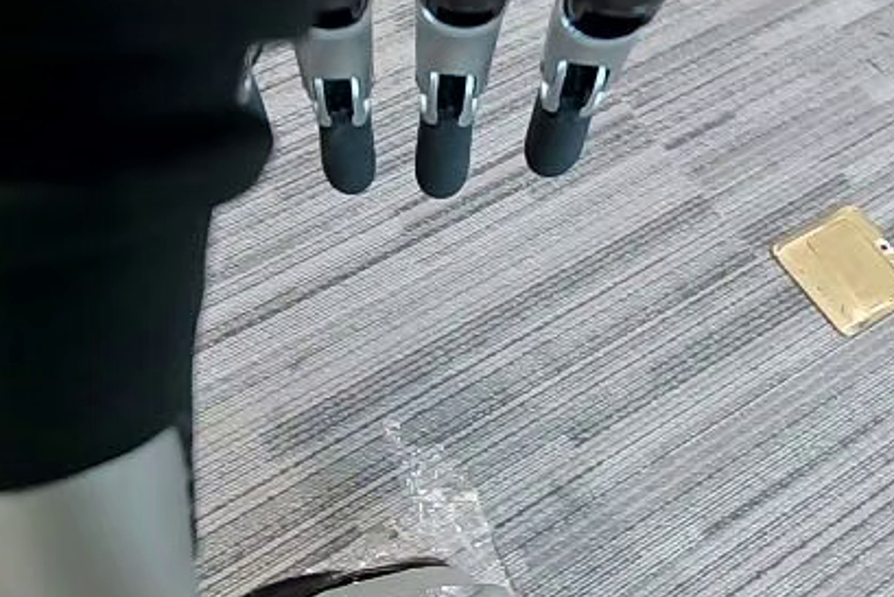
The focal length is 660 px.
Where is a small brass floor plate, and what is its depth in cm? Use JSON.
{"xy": [849, 270], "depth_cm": 67.9}
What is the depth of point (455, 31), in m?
0.154
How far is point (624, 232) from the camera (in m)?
0.681
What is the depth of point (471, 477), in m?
0.593
